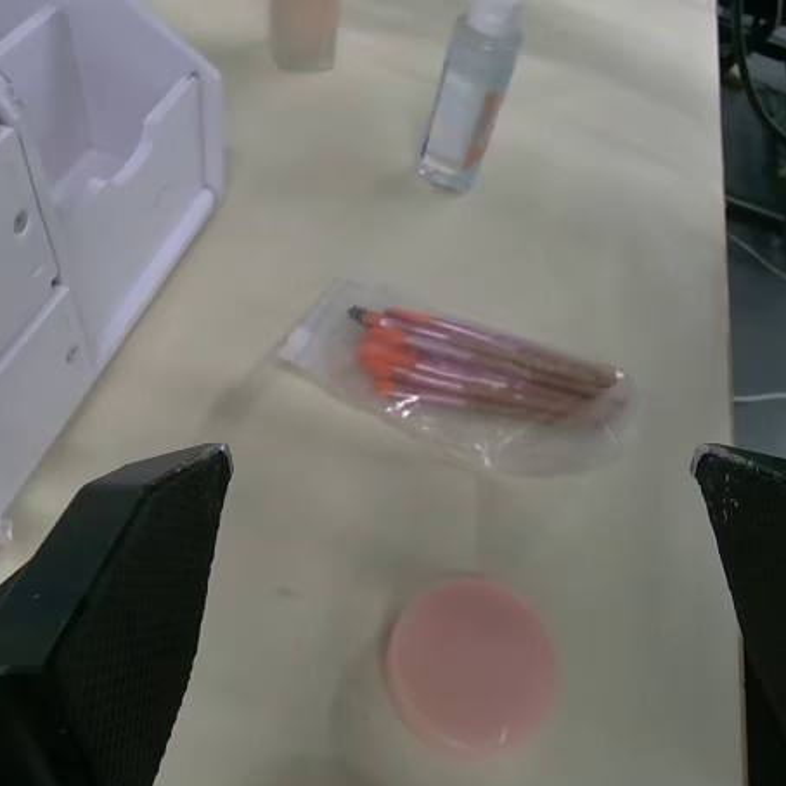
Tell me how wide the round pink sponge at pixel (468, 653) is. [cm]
about 5.4 cm
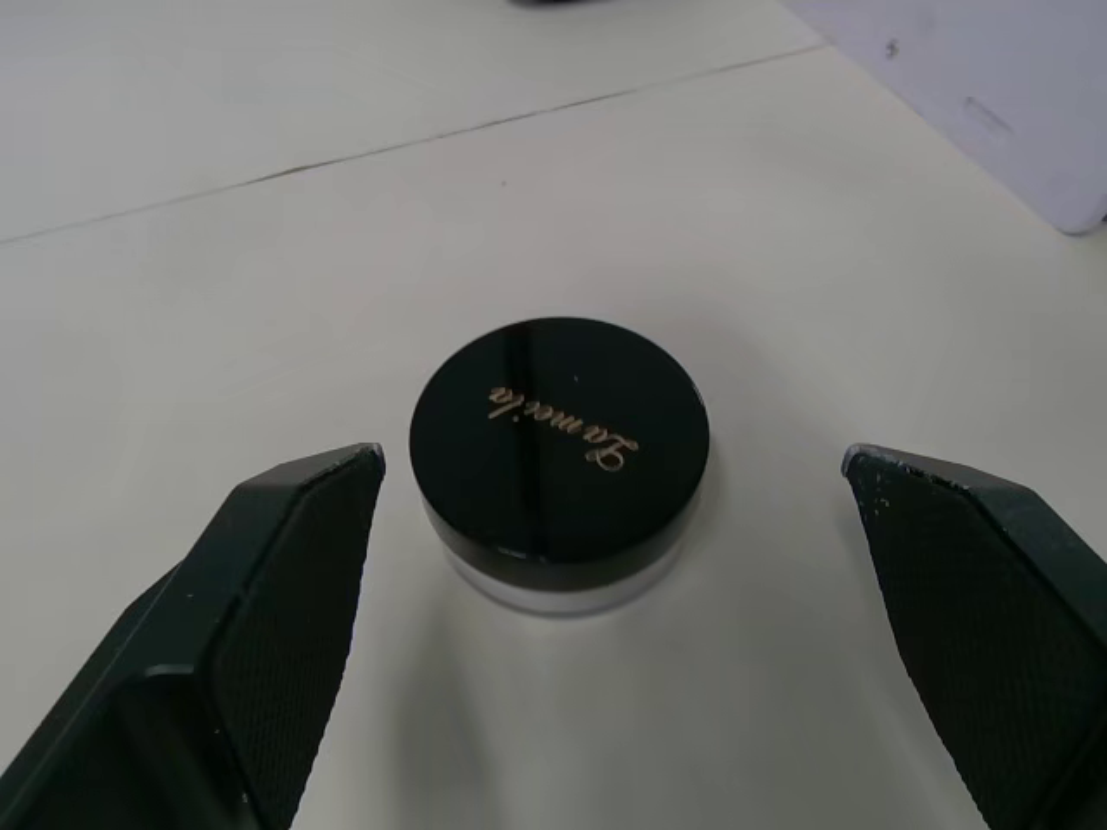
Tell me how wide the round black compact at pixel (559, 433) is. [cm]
about 4.9 cm
